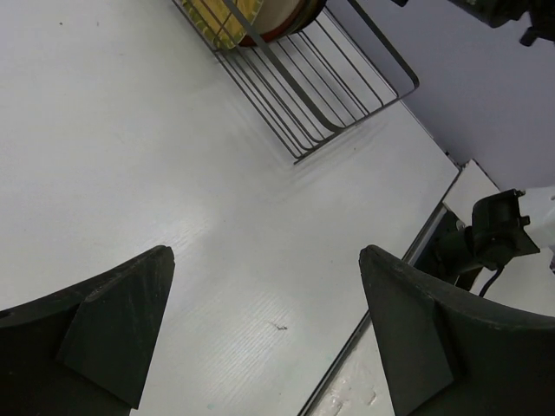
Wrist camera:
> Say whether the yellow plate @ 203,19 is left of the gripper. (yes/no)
Yes
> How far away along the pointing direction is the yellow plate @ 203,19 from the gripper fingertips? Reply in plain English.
Counting only the direction the gripper points, the yellow plate @ 203,19 is ahead of the jaw tips by 43.1 centimeters.
